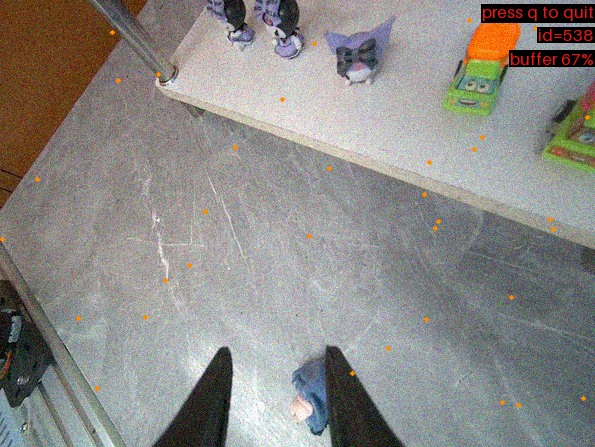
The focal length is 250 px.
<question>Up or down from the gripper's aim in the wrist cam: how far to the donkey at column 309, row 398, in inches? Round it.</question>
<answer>down by 5</answer>
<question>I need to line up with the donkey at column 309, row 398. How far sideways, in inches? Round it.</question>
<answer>right by 1</answer>
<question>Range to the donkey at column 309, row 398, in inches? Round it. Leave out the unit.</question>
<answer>8</answer>
